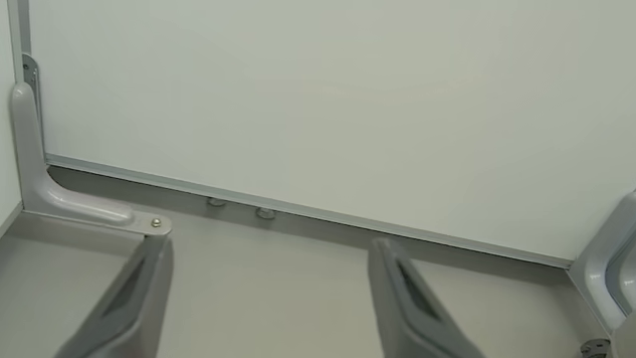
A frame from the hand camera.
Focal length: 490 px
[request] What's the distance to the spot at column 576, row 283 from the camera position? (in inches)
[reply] approx. 35.2 in
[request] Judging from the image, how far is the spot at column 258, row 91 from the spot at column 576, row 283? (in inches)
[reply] approx. 25.2 in
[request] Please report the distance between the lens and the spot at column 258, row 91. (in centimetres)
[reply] approx. 71.4 cm
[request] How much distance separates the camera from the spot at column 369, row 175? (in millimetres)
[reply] approx. 800 mm
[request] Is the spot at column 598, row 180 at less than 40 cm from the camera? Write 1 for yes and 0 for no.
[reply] 0
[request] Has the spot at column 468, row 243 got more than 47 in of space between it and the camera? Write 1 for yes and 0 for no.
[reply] 0
